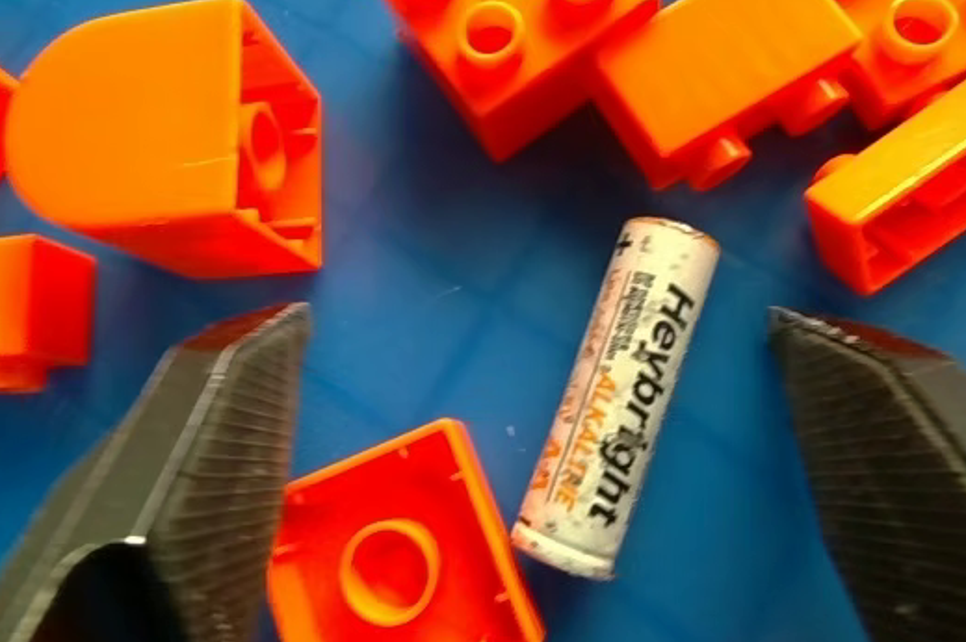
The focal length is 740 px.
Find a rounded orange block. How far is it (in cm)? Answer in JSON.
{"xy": [162, 138], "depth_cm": 9.3}
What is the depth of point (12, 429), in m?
0.120
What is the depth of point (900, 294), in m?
0.106
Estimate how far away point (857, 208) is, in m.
0.092
